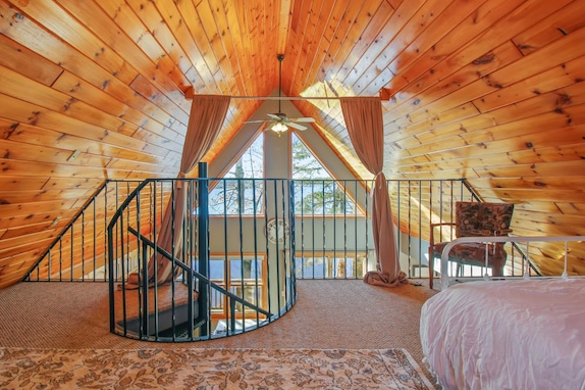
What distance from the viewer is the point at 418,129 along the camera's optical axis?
10.9 feet

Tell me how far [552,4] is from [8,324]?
4168 millimetres

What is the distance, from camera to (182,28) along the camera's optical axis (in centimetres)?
225

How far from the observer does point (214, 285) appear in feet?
8.82

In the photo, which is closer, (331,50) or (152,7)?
(152,7)

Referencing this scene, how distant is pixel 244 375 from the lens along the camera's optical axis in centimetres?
187

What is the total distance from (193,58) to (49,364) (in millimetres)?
2488

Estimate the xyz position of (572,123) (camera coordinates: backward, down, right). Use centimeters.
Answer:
(-199, -44, 171)

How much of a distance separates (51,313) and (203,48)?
8.90 ft

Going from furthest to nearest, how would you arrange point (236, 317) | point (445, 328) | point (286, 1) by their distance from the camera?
point (236, 317) → point (286, 1) → point (445, 328)

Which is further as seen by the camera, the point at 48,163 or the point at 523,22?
the point at 48,163

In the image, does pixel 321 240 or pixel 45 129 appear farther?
pixel 321 240

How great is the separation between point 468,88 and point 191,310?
261 cm

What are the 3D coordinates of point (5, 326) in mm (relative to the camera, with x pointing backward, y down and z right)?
(-2474, 1075, -2357)

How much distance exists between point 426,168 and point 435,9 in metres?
2.42

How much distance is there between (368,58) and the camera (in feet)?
9.34

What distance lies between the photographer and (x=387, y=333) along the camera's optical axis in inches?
93.5

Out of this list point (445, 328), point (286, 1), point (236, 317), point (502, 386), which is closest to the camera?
point (502, 386)

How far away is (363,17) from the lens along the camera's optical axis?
2.45m

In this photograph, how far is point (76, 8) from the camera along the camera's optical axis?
146cm

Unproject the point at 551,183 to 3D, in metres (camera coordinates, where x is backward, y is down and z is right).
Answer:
(-2.62, -0.09, 2.08)

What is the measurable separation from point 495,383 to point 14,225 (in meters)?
3.58

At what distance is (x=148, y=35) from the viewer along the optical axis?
2.02 meters
